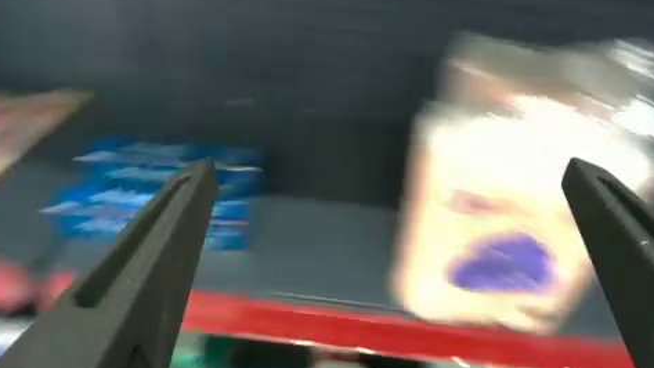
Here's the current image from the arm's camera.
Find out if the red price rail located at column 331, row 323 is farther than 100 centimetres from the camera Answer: No
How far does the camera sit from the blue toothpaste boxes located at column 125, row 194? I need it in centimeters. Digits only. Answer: 46.4
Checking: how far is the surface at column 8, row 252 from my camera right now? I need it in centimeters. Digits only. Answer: 45.6
